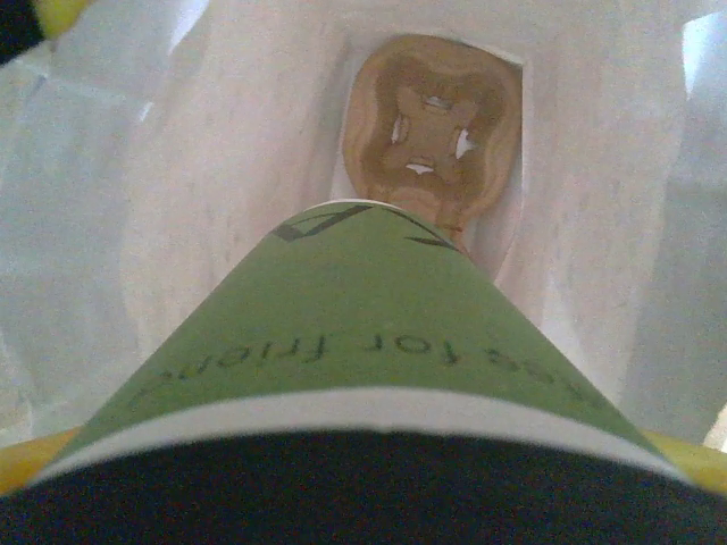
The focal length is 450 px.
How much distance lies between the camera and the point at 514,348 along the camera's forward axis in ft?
0.220

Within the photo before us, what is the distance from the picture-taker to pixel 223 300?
8.1cm

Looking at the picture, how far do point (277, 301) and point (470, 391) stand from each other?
3.5cm

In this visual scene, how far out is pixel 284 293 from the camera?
7.6 cm

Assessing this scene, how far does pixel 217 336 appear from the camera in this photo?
6.8cm

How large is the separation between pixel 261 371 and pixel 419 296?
2.9 centimetres

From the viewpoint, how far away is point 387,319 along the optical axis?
66mm

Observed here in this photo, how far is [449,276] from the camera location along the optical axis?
3.33 inches

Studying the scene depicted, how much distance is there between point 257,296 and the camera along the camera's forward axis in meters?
0.077

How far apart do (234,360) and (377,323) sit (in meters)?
0.021

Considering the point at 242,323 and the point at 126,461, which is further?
the point at 242,323

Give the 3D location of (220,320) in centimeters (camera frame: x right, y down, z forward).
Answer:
(-2.3, 0.8, 7.3)

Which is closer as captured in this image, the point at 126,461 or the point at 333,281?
the point at 126,461

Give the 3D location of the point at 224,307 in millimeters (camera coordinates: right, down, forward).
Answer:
(-24, 6, 78)

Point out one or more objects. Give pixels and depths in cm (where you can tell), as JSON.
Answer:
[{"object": "takeout coffee", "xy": [375, 318], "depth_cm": 6.6}, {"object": "cardboard carrier", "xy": [432, 136]}]

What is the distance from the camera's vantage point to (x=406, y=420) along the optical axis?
0.160 ft
